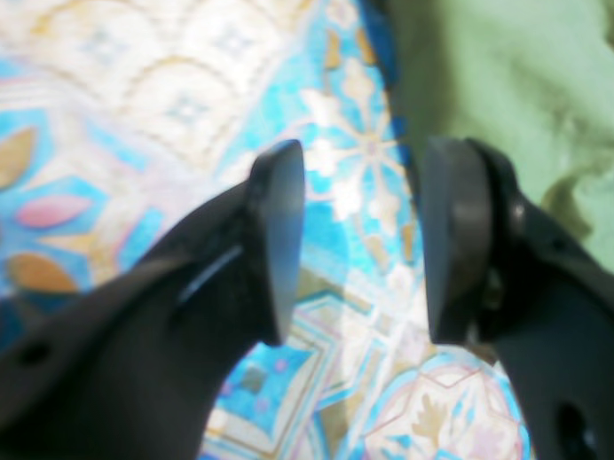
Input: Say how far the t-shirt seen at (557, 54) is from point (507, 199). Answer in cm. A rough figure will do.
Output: 12
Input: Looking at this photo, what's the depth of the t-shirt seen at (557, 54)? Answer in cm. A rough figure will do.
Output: 17
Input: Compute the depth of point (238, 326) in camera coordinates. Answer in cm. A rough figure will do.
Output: 10
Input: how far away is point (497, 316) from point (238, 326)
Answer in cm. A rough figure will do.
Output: 5
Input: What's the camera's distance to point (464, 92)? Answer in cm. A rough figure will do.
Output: 16
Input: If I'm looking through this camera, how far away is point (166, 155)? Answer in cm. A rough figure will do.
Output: 15
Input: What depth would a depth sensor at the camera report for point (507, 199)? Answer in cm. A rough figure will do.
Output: 8
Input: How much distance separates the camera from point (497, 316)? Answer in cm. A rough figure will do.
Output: 9
